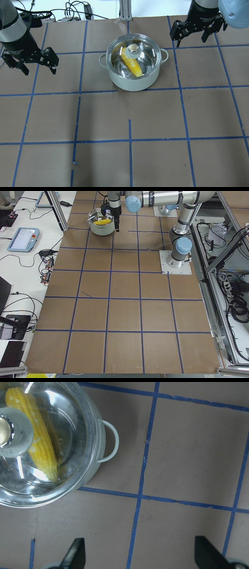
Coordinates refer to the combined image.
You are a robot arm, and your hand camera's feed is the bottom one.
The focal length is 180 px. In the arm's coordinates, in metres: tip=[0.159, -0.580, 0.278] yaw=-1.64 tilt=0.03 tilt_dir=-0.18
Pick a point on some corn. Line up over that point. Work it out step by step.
Corn: pixel (38, 454)
Going straight down, the gripper lands at: (130, 492)
Gap right in the image ≈ -0.170 m
Gap up in the image ≈ 0.088 m
Image right, in the arm's axes = (cos(yaw), sin(yaw)) = (cos(-1.64), sin(-1.64)) = (-0.069, -0.998)
Image up, in the arm's axes = (-sin(yaw), cos(yaw)) = (0.998, -0.069)
Move = gap right * image right + gap up * image up = -0.170 * (-0.069, -0.998) + 0.088 * (0.998, -0.069) = (0.100, 0.164) m
Goal = tip + move = (0.159, -0.580) + (0.100, 0.164) = (0.259, -0.416) m
Length of the move = sqrt(0.100^2 + 0.164^2) = 0.192 m
Lined up to begin with (within 0.02 m)? 0.192 >= 0.02, so no
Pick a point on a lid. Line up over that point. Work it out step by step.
Lid: pixel (62, 487)
Going straight down, the gripper lands at: (130, 492)
Gap right in the image ≈ -0.117 m
Gap up in the image ≈ 0.031 m
Image right, in the arm's axes = (cos(yaw), sin(yaw)) = (cos(-1.64), sin(-1.64)) = (-0.069, -0.998)
Image up, in the arm's axes = (-sin(yaw), cos(yaw)) = (0.998, -0.069)
Move = gap right * image right + gap up * image up = -0.117 * (-0.069, -0.998) + 0.031 * (0.998, -0.069) = (0.039, 0.115) m
Goal = tip + move = (0.159, -0.580) + (0.039, 0.115) = (0.198, -0.465) m
Length of the move = sqrt(0.039^2 + 0.115^2) = 0.121 m
Lined up to begin with (within 0.02 m)? 0.121 >= 0.02, so no
